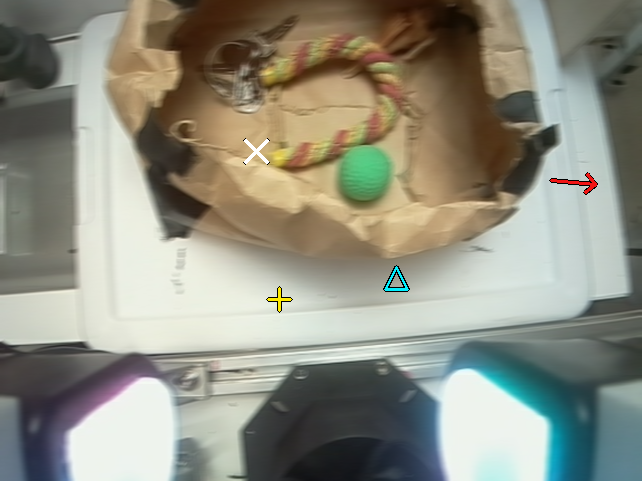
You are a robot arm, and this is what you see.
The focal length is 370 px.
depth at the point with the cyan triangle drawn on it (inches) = 11
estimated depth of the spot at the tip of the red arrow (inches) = 12
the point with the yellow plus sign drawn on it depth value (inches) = 11
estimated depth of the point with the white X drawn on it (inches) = 12
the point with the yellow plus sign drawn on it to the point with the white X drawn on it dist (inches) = 5
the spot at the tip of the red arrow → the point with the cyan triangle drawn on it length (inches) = 7
